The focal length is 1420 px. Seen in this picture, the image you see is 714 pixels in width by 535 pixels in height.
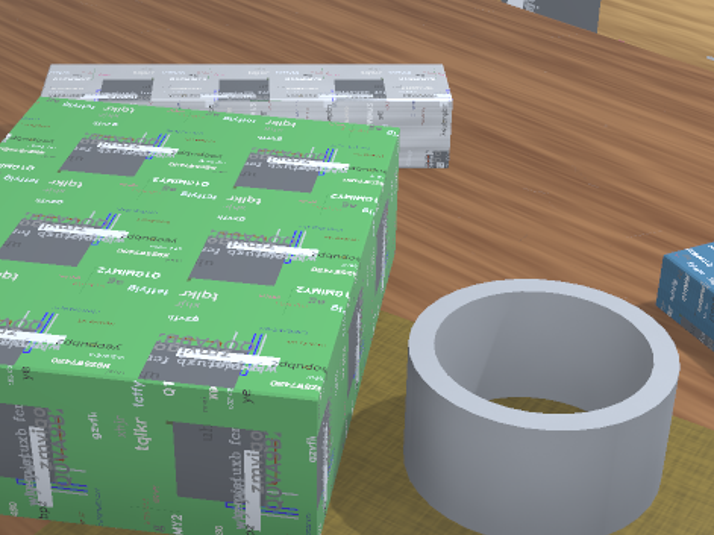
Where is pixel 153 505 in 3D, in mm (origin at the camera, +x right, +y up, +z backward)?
(-67, -79, -469)

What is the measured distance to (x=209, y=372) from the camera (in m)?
0.448

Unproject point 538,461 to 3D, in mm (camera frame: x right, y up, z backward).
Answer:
(59, -63, -456)

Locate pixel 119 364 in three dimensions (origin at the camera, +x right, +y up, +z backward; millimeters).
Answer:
(-75, -31, -450)

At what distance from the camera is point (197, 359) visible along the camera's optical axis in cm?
45.3

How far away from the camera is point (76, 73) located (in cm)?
71.1

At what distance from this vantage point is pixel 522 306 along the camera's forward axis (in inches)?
20.67

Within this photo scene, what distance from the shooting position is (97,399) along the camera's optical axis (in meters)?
0.450

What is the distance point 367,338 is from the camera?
56.0cm

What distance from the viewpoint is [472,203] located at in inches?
26.88

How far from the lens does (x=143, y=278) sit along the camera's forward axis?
0.496 m

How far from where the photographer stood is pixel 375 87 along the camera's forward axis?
705mm
